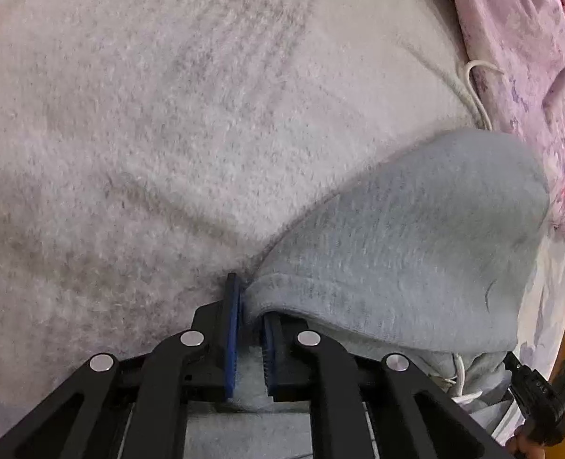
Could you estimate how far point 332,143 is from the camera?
13.5 cm

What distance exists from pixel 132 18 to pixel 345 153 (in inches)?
4.76

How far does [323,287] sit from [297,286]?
0.49 inches

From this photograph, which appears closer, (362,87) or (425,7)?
(362,87)

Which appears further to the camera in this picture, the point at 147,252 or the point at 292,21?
the point at 292,21

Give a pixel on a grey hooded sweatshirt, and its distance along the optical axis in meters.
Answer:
(410, 236), 0.151 meters

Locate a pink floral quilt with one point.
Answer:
[528, 71]

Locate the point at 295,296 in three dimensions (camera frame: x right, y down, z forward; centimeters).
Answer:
(0.5, 2.5, 10.6)

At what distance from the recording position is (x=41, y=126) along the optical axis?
0.253ft

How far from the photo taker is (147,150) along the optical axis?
0.098 m

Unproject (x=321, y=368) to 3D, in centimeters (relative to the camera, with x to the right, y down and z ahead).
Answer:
(1.1, 3.7, 7.1)

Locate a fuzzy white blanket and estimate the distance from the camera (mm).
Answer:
(104, 118), 89 mm

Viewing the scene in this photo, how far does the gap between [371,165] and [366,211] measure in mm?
27

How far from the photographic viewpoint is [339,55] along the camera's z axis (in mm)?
137

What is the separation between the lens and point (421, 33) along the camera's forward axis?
175mm

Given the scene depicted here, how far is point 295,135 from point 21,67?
129 mm

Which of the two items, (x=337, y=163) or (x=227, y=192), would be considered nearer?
(x=227, y=192)

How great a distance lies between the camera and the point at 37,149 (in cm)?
7.7

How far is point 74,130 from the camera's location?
0.084 metres

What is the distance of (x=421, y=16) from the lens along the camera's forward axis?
0.585 feet
